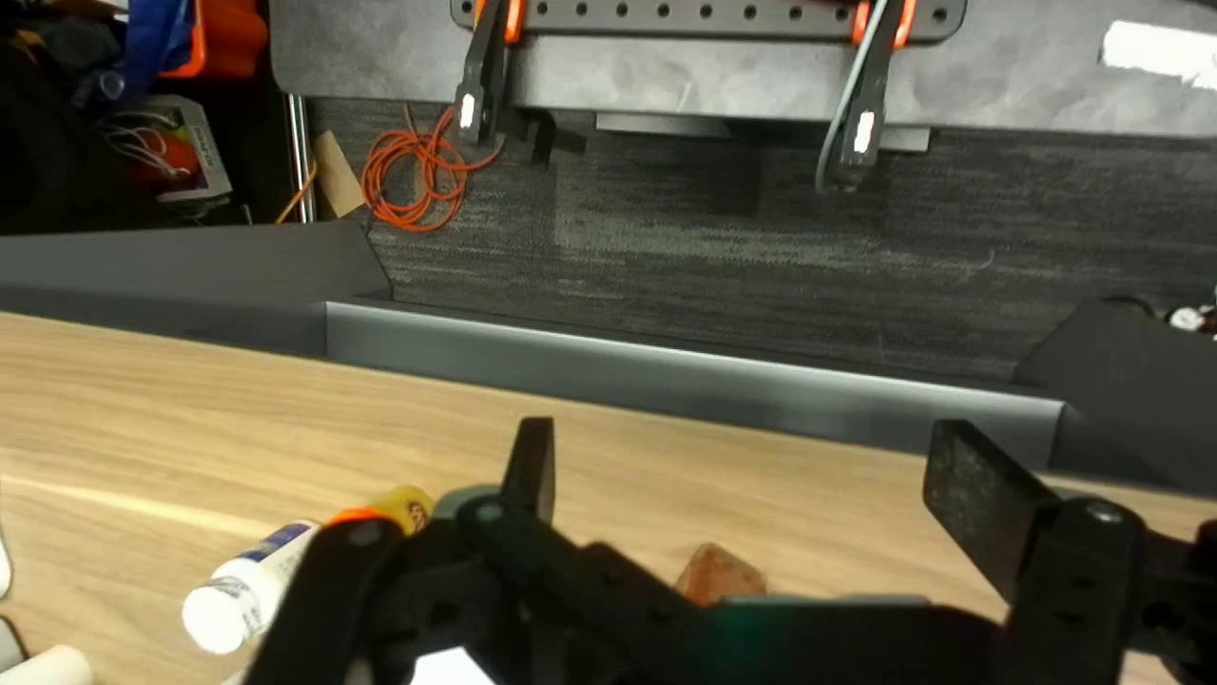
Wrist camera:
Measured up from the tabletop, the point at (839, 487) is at 0mm.
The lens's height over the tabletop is 364mm.
